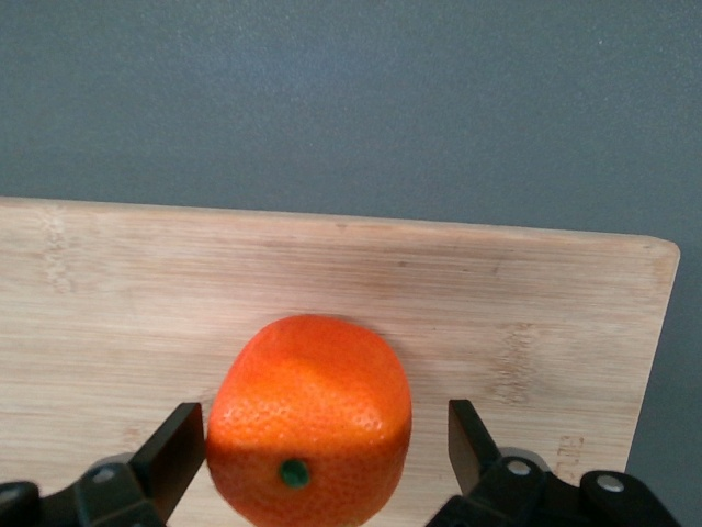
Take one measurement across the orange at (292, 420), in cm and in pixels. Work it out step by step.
Real size ~ 6.4 cm
Opposite edges: (208, 420), (411, 420)
Size in pixels = 411 - 208 = 203 px
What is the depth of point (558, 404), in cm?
17.4
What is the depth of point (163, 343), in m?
0.174
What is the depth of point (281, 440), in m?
0.121
